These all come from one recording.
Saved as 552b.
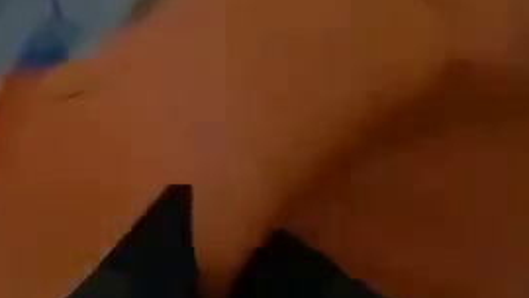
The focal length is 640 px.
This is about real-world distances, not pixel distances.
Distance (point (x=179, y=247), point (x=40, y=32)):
0.27 metres
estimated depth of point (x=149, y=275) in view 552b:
0.07 metres
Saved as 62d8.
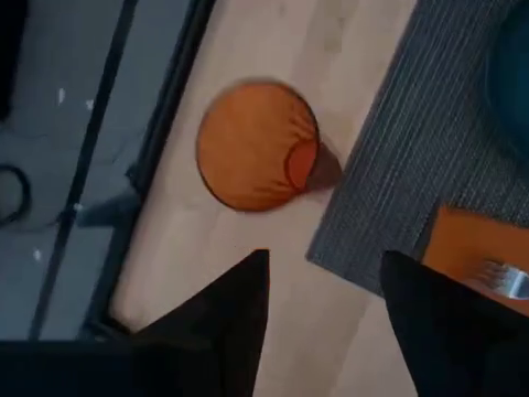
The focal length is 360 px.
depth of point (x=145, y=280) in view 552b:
0.07 metres
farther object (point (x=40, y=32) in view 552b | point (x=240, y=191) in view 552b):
Point (x=40, y=32) in view 552b
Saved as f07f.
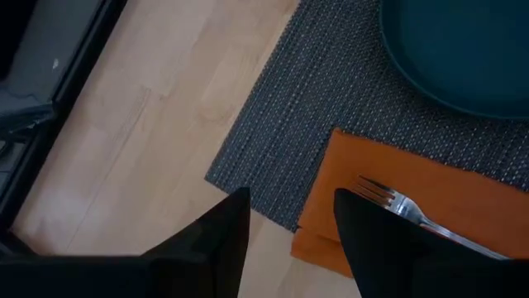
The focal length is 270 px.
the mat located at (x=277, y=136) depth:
0.27 metres
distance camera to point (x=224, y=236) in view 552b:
0.09 metres
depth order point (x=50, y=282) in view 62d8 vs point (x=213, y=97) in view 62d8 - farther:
Point (x=50, y=282) in view 62d8
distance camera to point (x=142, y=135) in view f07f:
0.31 metres
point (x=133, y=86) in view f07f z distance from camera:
0.32 metres
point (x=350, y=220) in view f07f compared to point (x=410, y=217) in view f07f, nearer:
Point (x=350, y=220) in view f07f
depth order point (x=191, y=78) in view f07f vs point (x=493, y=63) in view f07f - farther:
Point (x=191, y=78) in view f07f
